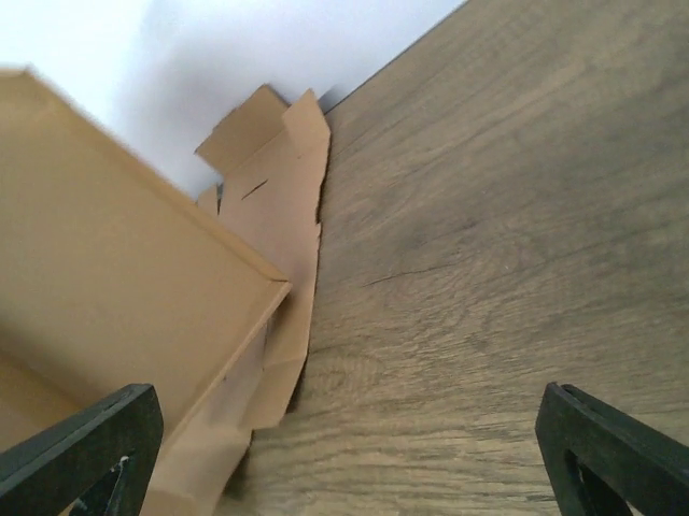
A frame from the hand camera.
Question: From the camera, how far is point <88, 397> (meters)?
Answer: about 0.265m

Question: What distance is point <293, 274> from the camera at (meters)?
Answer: about 0.403m

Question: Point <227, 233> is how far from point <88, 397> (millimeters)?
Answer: about 150mm

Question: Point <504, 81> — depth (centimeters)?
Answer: about 30.9cm

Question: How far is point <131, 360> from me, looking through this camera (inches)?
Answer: about 11.2in

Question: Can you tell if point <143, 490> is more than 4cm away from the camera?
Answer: yes

